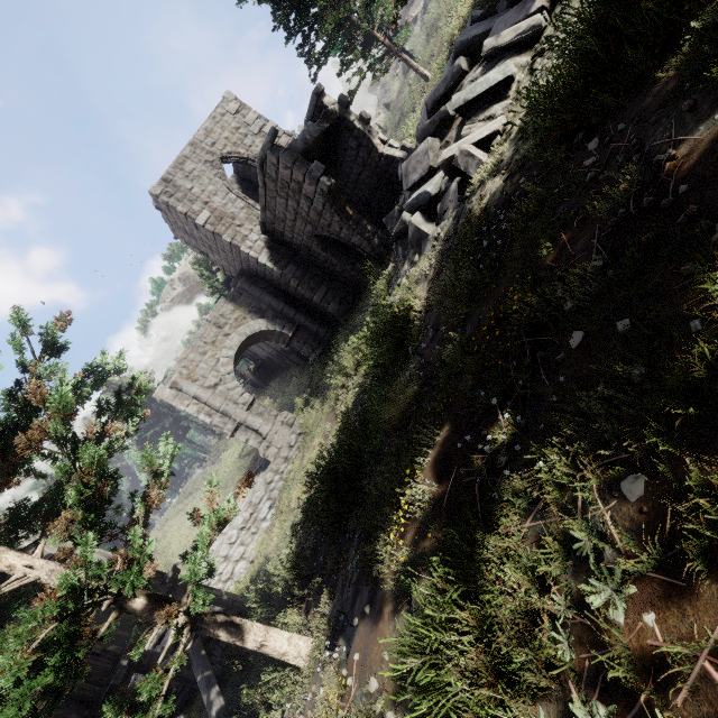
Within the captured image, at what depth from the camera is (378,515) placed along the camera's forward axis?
4684 mm

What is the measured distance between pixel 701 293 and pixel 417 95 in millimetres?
21400

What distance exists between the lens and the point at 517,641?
1987 mm

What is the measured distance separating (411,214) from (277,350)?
70.4 feet

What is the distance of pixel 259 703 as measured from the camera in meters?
7.19

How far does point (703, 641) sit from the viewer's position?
1.32 m

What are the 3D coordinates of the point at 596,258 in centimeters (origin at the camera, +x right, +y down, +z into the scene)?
(179, -76, 271)

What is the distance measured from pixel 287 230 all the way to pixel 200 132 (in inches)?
249

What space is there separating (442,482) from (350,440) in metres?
3.86

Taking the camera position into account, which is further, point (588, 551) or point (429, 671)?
point (429, 671)

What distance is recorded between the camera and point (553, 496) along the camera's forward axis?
7.20ft

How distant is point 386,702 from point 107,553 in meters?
11.1

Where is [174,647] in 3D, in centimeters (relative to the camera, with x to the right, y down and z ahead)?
(-713, 1116, 1387)

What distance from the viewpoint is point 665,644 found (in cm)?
147

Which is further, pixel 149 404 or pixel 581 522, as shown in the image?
pixel 149 404

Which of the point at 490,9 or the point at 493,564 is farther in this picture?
the point at 490,9

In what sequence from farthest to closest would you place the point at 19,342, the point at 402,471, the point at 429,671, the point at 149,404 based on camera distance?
the point at 149,404 → the point at 19,342 → the point at 402,471 → the point at 429,671

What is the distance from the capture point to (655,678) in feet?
4.86

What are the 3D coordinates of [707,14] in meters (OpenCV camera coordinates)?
(2.31, -2.29, 2.38)

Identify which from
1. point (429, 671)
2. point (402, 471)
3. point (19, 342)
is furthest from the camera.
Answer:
point (19, 342)

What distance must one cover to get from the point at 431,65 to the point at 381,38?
287 cm

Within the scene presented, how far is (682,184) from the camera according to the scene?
221 cm

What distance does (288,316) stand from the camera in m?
18.2
